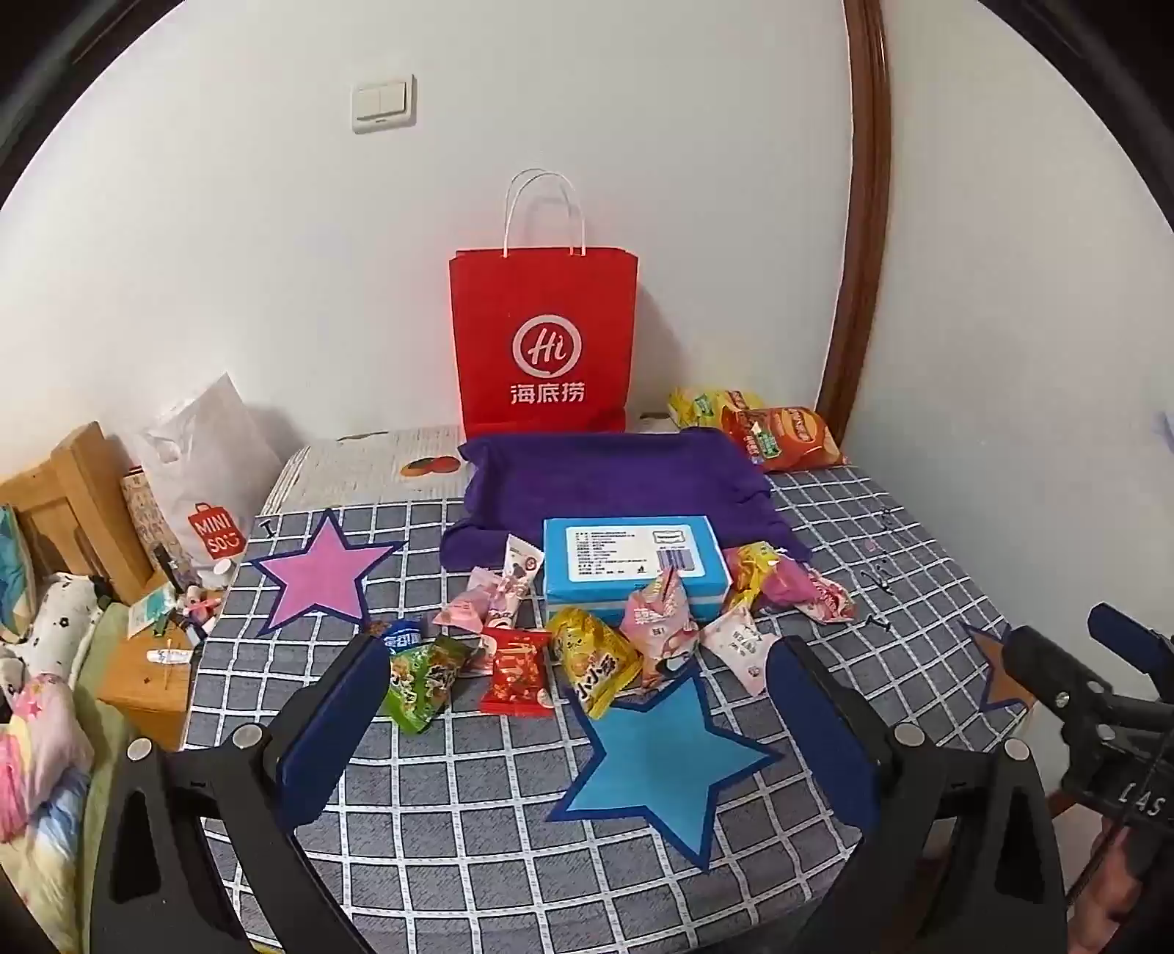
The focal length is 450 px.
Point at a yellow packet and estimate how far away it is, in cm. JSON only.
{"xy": [601, 660], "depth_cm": 32.8}
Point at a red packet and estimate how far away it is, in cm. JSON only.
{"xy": [519, 690], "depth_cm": 31.9}
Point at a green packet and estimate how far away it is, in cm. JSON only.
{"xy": [425, 671], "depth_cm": 29.6}
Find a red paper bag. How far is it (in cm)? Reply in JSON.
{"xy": [544, 323], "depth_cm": 51.4}
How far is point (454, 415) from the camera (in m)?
0.69
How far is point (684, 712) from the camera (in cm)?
32.0
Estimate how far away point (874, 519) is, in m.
0.53
